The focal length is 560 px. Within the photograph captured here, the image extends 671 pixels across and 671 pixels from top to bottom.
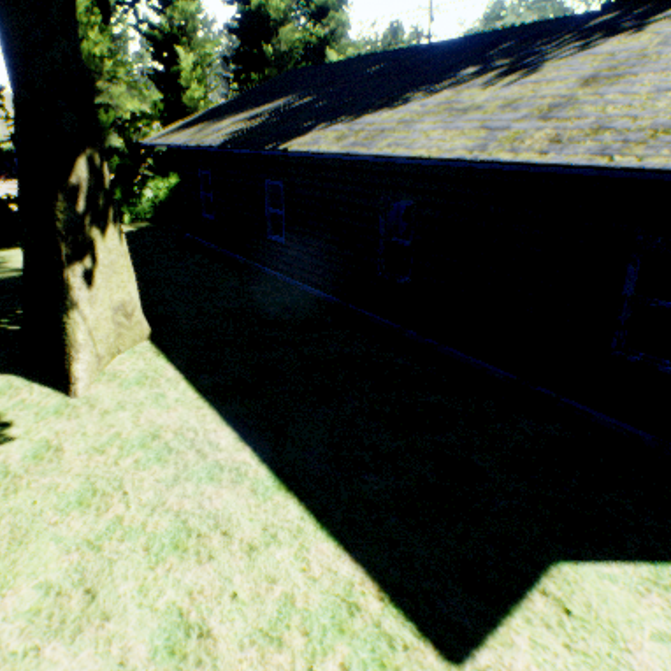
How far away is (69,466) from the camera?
7126 mm

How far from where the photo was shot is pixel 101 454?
24.4 ft

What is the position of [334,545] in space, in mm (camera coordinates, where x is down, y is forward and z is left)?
(2242, 5960, 48)

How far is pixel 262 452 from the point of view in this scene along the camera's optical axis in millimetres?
7591

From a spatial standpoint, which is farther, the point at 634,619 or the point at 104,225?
the point at 104,225

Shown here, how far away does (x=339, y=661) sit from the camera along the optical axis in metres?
4.67

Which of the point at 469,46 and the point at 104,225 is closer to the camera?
the point at 104,225

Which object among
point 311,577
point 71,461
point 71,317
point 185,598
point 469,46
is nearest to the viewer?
point 185,598

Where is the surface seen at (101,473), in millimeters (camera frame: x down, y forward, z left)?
(1828, 7002, 3125)

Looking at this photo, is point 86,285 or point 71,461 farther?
point 86,285

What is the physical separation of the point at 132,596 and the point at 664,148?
6.87 m

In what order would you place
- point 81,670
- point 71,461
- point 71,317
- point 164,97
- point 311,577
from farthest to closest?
1. point 164,97
2. point 71,317
3. point 71,461
4. point 311,577
5. point 81,670

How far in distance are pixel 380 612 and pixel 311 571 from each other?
30.9 inches

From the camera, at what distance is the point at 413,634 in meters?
4.96

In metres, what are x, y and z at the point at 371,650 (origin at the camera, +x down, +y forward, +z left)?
(2.69, 4.78, -0.28)

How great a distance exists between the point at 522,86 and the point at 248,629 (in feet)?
29.5

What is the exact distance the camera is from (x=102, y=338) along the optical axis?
9.95 m

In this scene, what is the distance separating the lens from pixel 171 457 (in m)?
7.40

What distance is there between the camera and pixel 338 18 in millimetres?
31294

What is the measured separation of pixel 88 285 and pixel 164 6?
22467 millimetres

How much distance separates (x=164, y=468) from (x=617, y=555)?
5.22m

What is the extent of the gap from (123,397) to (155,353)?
189cm

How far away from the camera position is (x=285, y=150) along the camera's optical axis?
11.5 m
